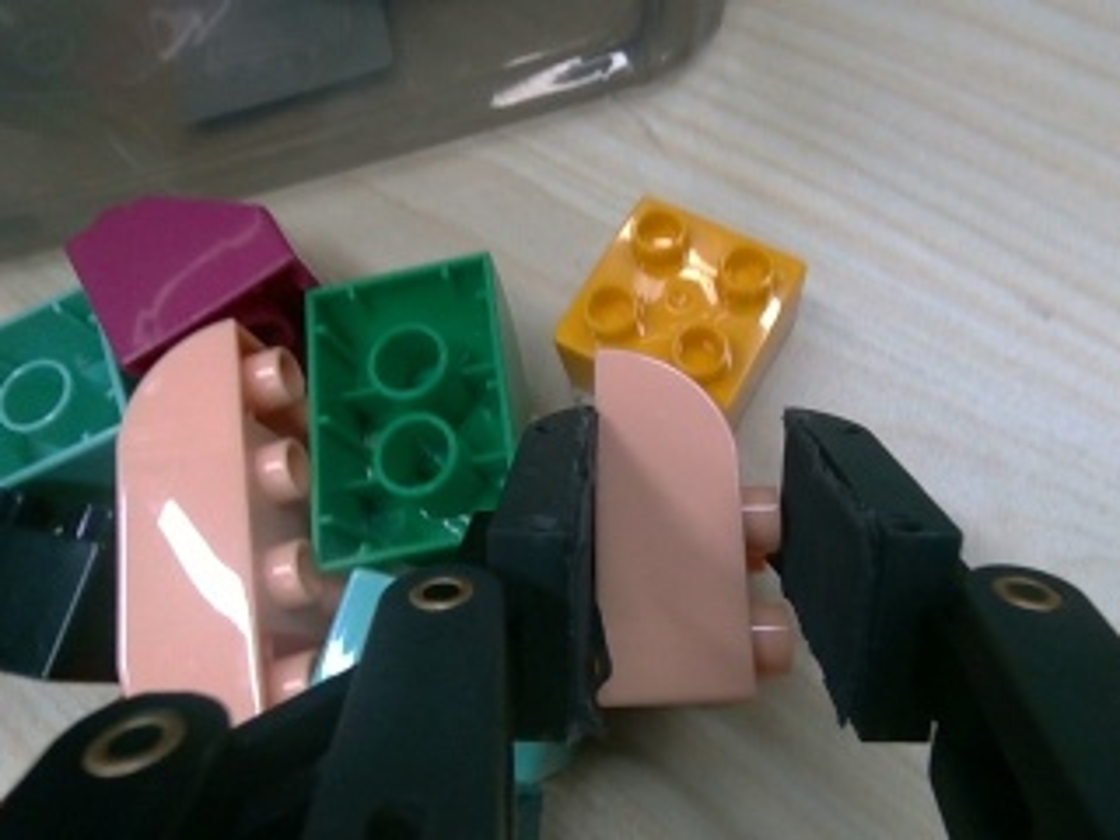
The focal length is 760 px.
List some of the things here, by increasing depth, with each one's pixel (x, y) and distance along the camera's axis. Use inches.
magenta toy brick: [155, 271], 4.8 in
orange toy brick: [680, 288], 5.0 in
teal toy brick: [414, 379], 5.1 in

